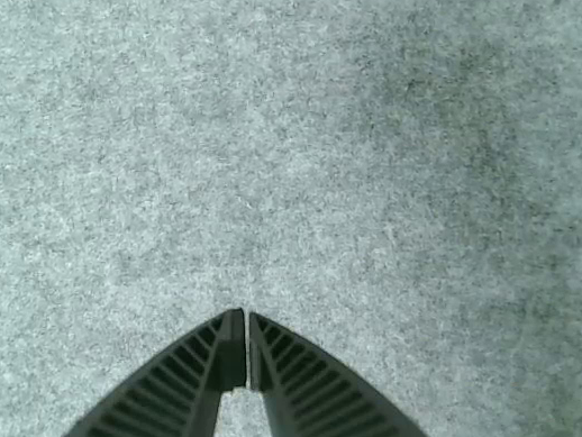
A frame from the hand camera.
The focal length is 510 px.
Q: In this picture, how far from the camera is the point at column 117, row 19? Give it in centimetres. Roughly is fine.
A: ~29cm
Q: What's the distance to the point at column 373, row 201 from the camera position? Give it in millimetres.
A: ~270mm
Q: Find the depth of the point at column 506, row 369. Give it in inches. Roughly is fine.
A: ~10in
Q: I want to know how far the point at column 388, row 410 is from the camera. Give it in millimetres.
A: ~91mm
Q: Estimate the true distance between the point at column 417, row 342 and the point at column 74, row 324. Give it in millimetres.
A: ~191mm
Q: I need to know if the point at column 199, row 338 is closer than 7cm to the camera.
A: No
